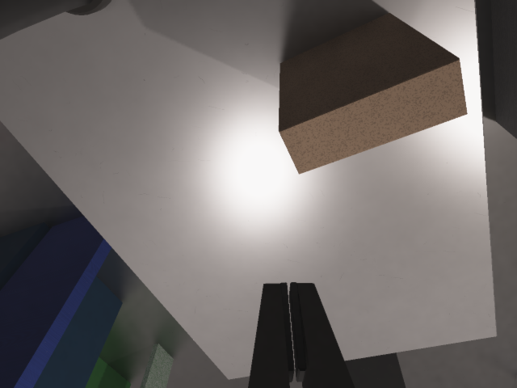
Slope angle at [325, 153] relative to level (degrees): 0 deg
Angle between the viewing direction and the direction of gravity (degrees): 36 deg
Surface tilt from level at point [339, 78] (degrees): 90 deg
